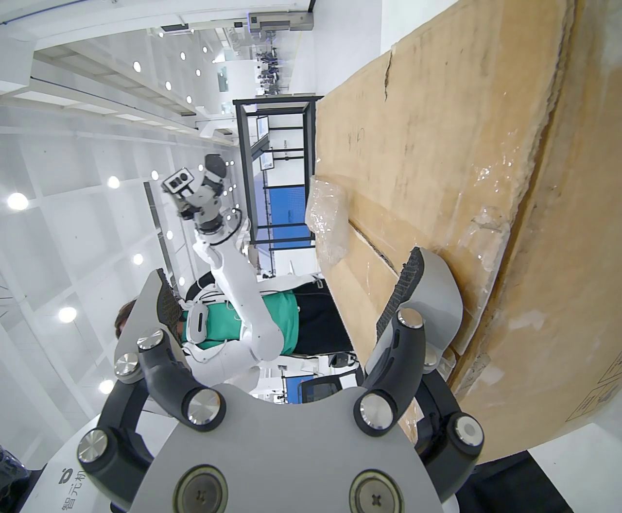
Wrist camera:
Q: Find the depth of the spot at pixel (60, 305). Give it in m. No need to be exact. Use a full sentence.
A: Along the camera's viewing axis, the spot at pixel (60, 305) is 2.7 m out.
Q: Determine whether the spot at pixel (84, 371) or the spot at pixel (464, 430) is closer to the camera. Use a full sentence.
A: Of the spot at pixel (84, 371) and the spot at pixel (464, 430), the one in front from the camera's view is the spot at pixel (464, 430).
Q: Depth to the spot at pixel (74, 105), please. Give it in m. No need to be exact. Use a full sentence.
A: In camera coordinates, the spot at pixel (74, 105) has a depth of 2.9 m.
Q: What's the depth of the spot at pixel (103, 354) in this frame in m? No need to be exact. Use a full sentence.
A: The camera sees the spot at pixel (103, 354) at a depth of 3.2 m.
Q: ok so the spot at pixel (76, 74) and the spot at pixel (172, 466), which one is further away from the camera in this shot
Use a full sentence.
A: In terms of distance to the camera, between the spot at pixel (76, 74) and the spot at pixel (172, 466) the larger belongs to the spot at pixel (76, 74).
